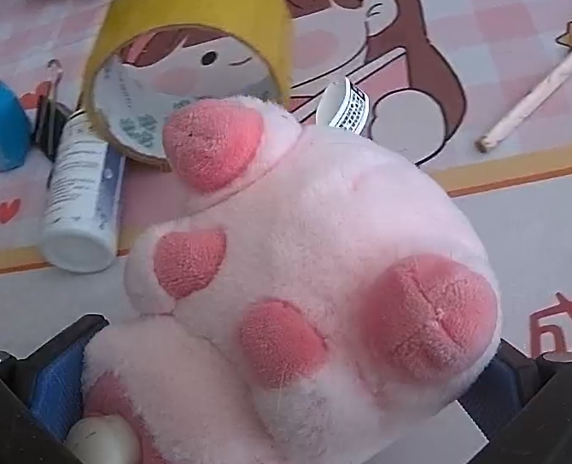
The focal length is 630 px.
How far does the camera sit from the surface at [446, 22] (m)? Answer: 0.286 meters, roughly.
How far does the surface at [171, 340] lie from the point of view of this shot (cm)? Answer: Maybe 10.9 centimeters.
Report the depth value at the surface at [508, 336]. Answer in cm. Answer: 19.5 centimeters from the camera.
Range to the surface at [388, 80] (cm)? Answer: Depth: 27.5 centimeters.
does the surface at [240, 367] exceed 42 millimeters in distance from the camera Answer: yes
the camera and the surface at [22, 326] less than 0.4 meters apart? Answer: yes
